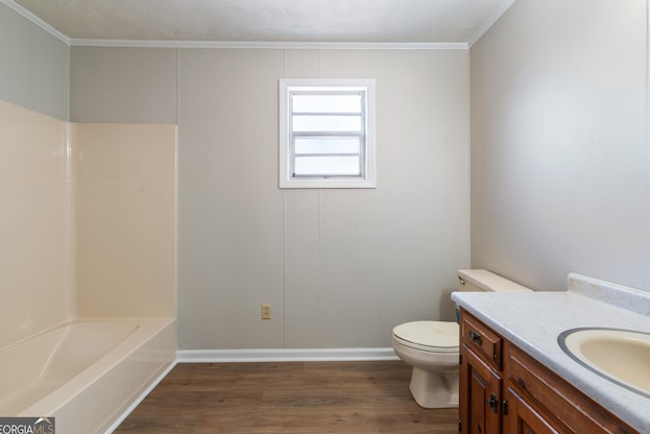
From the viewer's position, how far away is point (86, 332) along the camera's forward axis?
2.09m

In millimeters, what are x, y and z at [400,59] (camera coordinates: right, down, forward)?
(583, -1221, 2304)

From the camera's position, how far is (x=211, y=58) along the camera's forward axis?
225 cm

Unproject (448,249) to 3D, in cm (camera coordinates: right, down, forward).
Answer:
(96, 26, 233)

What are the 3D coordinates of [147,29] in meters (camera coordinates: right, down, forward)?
(-1.26, -1.33, 2.08)

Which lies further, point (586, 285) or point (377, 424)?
point (377, 424)

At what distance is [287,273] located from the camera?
230 cm

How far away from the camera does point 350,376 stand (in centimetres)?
208

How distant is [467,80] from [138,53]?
2.54 meters

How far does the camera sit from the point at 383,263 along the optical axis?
7.62 ft

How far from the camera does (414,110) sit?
7.58 feet

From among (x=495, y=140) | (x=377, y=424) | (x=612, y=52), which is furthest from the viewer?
(x=495, y=140)

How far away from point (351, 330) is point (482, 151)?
1656 mm

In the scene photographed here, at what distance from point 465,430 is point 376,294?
3.66ft

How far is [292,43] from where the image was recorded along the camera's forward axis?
2.25 metres

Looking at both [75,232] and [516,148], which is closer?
[516,148]

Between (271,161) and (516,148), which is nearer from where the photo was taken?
(516,148)

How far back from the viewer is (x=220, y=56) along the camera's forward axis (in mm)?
2258

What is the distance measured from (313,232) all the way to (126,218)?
1.43 metres

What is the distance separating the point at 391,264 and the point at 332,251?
477 millimetres

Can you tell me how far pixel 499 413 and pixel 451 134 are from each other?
74.5 inches

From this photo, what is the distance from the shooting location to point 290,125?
7.68ft

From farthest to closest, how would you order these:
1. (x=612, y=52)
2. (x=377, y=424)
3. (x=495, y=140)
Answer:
1. (x=495, y=140)
2. (x=377, y=424)
3. (x=612, y=52)
